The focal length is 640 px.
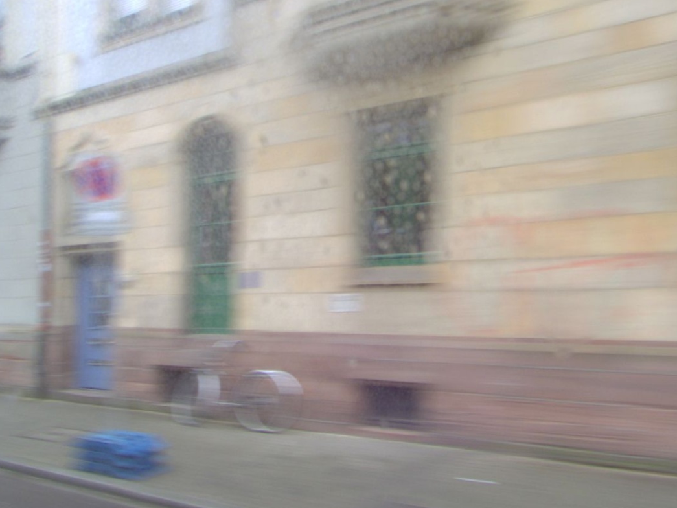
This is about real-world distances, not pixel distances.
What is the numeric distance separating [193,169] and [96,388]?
3824mm

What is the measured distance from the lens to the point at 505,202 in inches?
254

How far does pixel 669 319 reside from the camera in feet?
18.4

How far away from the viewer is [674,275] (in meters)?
5.61

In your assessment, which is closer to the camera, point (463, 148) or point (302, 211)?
point (463, 148)

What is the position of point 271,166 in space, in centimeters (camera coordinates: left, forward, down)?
(84, 811, -105)

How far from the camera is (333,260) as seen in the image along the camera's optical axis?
749cm

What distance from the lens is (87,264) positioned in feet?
34.2

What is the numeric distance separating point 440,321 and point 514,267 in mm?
940

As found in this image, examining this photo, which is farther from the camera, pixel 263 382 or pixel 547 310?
pixel 263 382

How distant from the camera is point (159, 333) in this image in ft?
29.3

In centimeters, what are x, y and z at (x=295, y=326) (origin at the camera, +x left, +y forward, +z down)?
(54, 774, 86)

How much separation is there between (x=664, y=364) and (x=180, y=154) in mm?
6584

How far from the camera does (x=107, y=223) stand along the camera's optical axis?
6100 millimetres

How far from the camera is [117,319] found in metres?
9.23

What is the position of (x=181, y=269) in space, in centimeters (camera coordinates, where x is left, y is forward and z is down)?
(221, 888, 21)

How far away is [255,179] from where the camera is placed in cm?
822

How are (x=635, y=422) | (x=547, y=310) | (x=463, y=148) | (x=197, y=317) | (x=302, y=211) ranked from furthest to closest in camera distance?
(x=197, y=317), (x=302, y=211), (x=463, y=148), (x=547, y=310), (x=635, y=422)

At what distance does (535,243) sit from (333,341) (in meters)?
2.52

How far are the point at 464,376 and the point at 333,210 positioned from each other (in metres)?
2.41

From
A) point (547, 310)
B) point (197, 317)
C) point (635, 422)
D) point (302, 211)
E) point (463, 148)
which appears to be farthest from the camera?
point (197, 317)

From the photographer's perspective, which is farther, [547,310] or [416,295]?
[416,295]

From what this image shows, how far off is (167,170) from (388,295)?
3.95 meters
